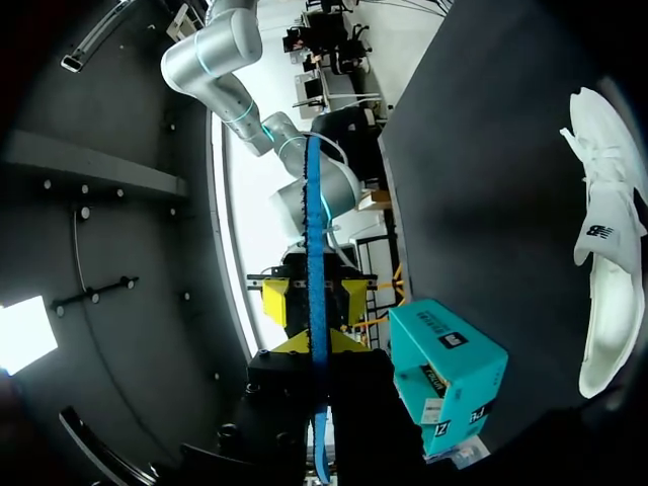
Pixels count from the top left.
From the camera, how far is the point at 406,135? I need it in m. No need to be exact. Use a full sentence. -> From where the picture was taken, the point at 406,135 is about 0.6 m away.
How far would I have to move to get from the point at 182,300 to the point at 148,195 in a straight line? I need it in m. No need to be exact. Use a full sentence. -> In the real scene, the point at 182,300 and the point at 148,195 are separated by 1.6 m, point to point.
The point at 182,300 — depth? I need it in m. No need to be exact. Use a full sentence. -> The range from the camera to the point at 182,300 is 2.7 m.
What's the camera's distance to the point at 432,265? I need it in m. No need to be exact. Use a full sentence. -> From where the picture was taken, the point at 432,265 is about 0.6 m away.
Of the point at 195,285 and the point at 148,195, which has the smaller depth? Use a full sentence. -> Of the point at 195,285 and the point at 148,195, nearest the camera position is the point at 148,195.
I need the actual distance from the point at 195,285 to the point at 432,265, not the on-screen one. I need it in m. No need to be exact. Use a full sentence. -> The actual distance between the point at 195,285 and the point at 432,265 is close to 3.3 m.
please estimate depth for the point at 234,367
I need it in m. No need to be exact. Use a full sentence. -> Looking through the camera, the point at 234,367 is about 3.0 m away.
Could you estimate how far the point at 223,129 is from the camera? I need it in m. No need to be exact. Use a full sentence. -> The distance between the lens and the point at 223,129 is 2.9 m.
